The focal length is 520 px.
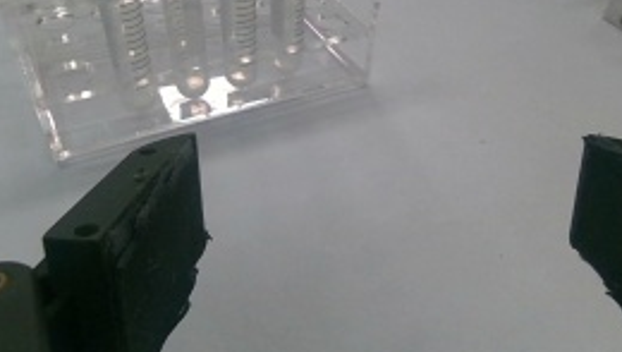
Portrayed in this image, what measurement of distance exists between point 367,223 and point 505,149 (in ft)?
0.276

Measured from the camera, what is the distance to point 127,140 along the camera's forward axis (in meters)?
0.235

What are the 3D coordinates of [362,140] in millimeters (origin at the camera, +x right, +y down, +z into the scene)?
(24, -17, 241)

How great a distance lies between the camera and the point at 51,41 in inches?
7.72

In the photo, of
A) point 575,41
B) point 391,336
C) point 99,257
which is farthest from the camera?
point 575,41

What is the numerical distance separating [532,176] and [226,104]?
0.474ft

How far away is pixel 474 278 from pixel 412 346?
0.122 feet

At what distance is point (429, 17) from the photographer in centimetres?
33.3

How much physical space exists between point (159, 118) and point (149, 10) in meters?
0.051

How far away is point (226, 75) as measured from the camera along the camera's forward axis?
239 millimetres

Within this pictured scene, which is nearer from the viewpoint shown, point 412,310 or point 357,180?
point 412,310

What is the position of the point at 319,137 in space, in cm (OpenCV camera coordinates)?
(0.4, -1.8, 24.2)

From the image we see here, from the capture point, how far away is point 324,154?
23.4 cm

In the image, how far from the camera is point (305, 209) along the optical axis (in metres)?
0.209

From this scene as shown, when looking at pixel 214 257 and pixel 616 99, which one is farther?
pixel 616 99

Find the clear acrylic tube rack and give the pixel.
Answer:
(187,25)

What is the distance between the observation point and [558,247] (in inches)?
7.80

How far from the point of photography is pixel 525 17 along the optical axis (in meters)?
0.341
